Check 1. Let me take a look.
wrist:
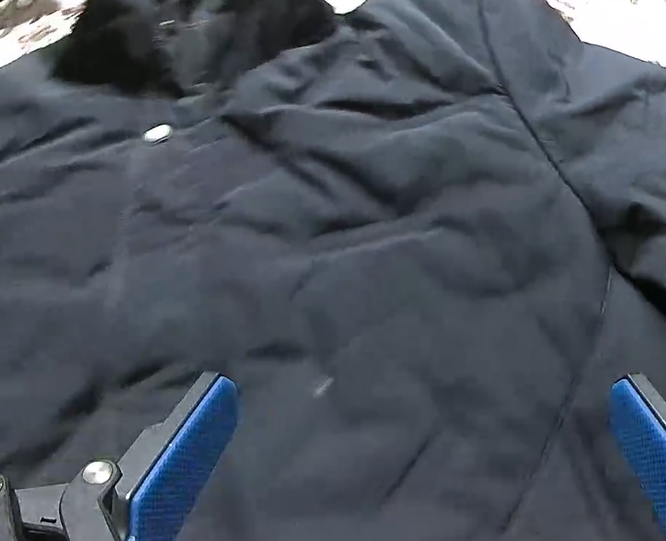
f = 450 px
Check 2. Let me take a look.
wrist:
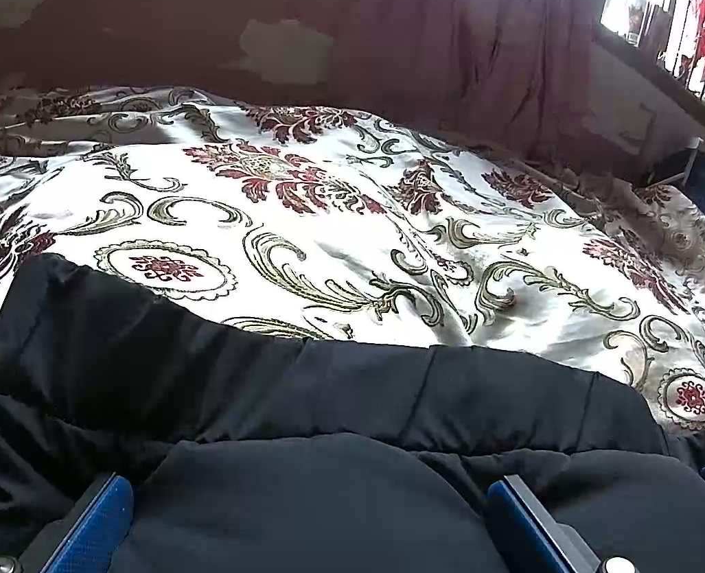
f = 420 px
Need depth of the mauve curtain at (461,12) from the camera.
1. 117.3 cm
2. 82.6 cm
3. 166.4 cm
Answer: 2
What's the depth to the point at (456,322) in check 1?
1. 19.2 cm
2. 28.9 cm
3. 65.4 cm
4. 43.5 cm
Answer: 1
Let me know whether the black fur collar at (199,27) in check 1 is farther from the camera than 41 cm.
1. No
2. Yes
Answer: 1
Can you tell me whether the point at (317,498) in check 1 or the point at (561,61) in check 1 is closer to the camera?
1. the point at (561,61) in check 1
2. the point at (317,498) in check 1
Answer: 2
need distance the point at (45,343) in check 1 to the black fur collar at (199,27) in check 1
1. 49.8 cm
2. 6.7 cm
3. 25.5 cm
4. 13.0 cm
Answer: 3
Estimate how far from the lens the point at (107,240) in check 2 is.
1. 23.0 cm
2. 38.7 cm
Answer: 1
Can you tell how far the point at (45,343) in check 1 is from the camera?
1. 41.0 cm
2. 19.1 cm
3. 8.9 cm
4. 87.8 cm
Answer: 2
